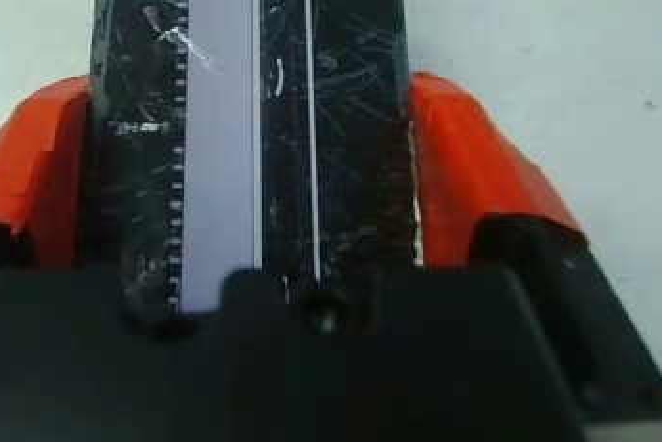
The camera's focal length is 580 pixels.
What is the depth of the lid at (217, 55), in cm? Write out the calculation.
True size ≈ 6.4 cm
Edges: (92, 58), (405, 52)
Size in pixels = √((405 - 92)² + (58 - 52)²) = 313 px
Distance from the camera = focal length × true size / size in pixels = 580 × 6.4 / 313 = 11.9 cm
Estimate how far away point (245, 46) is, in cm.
11.6
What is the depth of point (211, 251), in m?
0.105
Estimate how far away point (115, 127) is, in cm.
11.3
